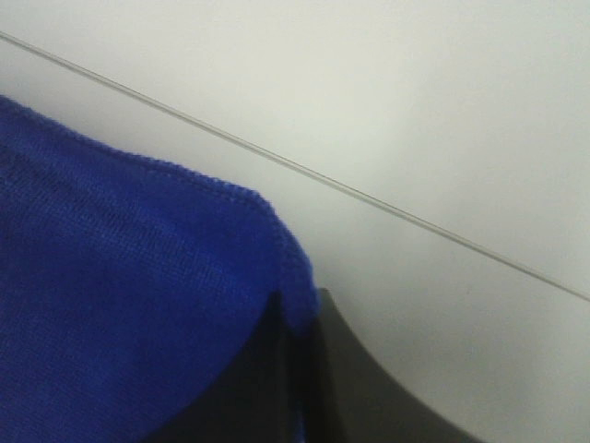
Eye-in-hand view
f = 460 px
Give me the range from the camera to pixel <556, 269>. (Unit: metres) It's roughly 0.197 metres from the lens.
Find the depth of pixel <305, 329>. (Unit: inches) Maybe 4.0 inches.
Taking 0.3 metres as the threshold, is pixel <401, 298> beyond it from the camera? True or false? False
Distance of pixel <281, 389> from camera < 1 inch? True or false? False
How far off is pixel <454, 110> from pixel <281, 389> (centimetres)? Around 18.2 centimetres.
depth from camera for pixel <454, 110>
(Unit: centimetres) Estimated at 22.1 centimetres.
